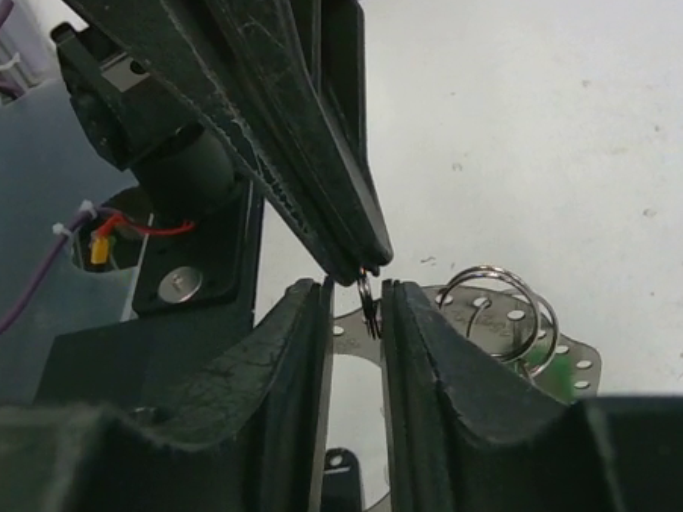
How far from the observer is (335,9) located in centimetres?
16.6

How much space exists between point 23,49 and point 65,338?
0.413 metres

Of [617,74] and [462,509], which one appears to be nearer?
[462,509]

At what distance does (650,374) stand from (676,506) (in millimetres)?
309

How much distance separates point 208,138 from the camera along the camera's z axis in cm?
43.4

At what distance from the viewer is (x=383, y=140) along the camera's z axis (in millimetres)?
482

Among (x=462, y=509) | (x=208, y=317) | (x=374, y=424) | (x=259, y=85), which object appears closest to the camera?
(x=462, y=509)

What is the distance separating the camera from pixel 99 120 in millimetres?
381

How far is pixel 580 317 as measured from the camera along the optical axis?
0.338m

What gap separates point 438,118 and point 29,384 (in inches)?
12.81

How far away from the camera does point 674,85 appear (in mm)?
436

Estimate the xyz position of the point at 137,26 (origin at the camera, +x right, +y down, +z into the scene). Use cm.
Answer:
(-3.8, -4.3, 12.1)

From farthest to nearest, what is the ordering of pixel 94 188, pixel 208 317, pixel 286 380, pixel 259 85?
1. pixel 94 188
2. pixel 208 317
3. pixel 259 85
4. pixel 286 380

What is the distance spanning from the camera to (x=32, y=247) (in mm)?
506

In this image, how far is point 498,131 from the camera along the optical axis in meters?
0.454

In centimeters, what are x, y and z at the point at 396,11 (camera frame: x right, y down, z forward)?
(5.2, -23.3, 61.0)

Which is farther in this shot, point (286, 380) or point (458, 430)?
point (286, 380)

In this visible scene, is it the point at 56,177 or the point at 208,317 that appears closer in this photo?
the point at 208,317

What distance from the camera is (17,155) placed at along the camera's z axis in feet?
2.003

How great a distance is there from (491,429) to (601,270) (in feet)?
1.030

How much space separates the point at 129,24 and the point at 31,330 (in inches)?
14.86

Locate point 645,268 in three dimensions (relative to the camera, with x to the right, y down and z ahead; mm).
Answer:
(163, 7, 346)

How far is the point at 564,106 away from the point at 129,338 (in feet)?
1.080
